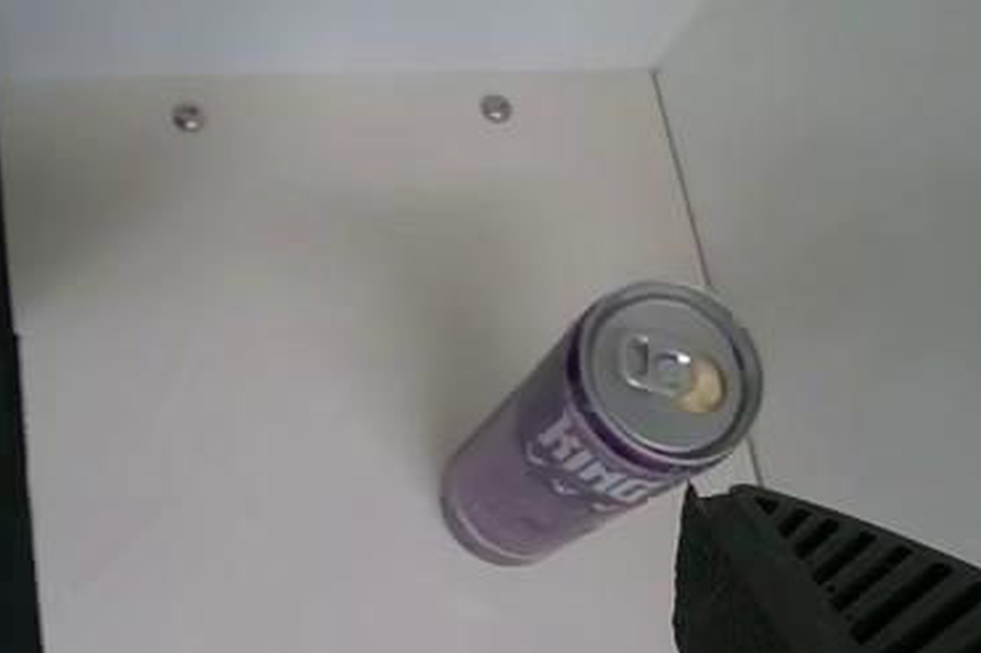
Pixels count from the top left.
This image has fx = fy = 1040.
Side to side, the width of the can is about 5.1 centimetres.
